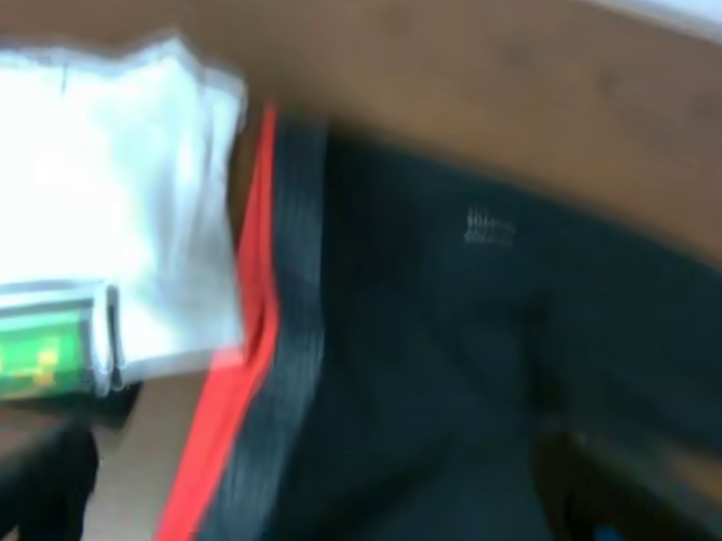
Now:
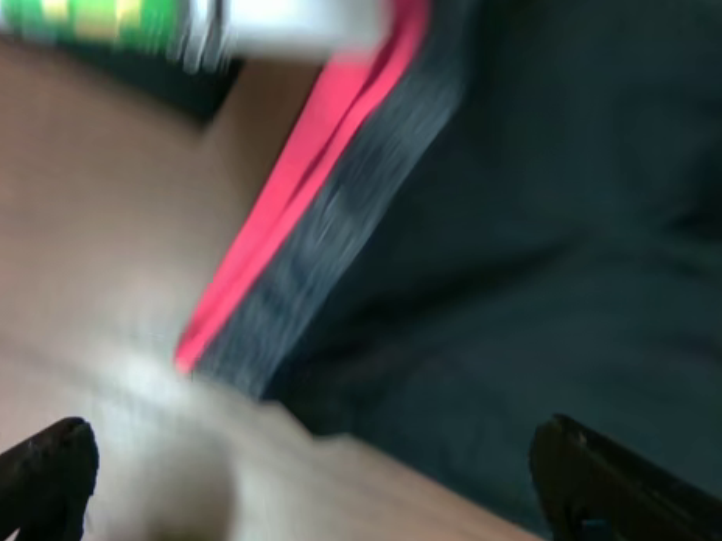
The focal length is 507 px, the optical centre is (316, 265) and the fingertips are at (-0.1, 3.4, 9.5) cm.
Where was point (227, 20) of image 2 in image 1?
[123, 361]
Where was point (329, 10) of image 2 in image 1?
[200, 335]
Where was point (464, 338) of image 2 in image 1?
out of view
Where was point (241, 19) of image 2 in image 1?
[134, 357]
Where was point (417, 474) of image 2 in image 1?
out of view
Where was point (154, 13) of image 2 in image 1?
[64, 373]
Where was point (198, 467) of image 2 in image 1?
out of view
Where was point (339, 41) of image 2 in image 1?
[215, 348]
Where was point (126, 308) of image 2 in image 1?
out of view
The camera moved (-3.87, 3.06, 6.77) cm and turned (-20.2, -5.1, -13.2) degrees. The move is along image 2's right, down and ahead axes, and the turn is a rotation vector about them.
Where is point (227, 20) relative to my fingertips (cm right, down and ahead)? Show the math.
Same point in image 1: (123, 361)
Lens distortion: small
Corrected for the turn = (123, 361) rotated by (20.2, 5.1, 13.2) degrees = (176, 141)
Parallax in y = 141 - 20 = 121 px
Pixels from centre = 141 - 265 = -124 px
Depth = (focal length · move down - pixels from centre · move ahead) / parallax = (507 · 3.06 - (-124) · 6.77) / 121 = (1551.42 - (-839.48)) / 121 = 2390.9 / 121 = 19.8 cm
Right of the camera = (x - centre x) · depth / focal length = (227 - 316) · 19.8 / 507 = -3.5 cm
Down from the camera = (y - centre y) · depth / focal length = (20 - 265) · 19.8 / 507 = -9.6 cm
From the fingertips = (right, down, depth) - fingertips = (-3.5, -9.6, 19.8) - (-0.1, 3.4, 9.5) = (-3.4, -13.0, 10.3) cm
Between the fingers? no
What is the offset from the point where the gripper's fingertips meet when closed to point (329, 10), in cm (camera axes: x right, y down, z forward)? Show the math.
Same point in image 1: (200, 335)
Lens distortion: small
Corrected for the turn = (200, 335) rotated by (20.2, 5.1, 13.2) degrees = (253, 132)
Parallax in y = 132 - 10 = 122 px
Pixels from centre = 132 - 265 = -133 px
Depth = (focal length · move down - pixels from centre · move ahead) / parallax = (507 · 3.06 - (-133) · 6.77) / 122 = (1551.42 - (-900.41)) / 122 = 2451.83 / 122 = 20.1 cm
Right of the camera = (x - centre x) · depth / focal length = (329 - 316) · 20.1 / 507 = 0.5 cm
Down from the camera = (y - centre y) · depth / focal length = (10 - 265) · 20.1 / 507 = -10.1 cm
From the fingertips = (right, down, depth) - fingertips = (0.5, -10.1, 20.1) - (-0.1, 3.4, 9.5) = (0.6, -13.5, 10.6) cm
Between the fingers? no
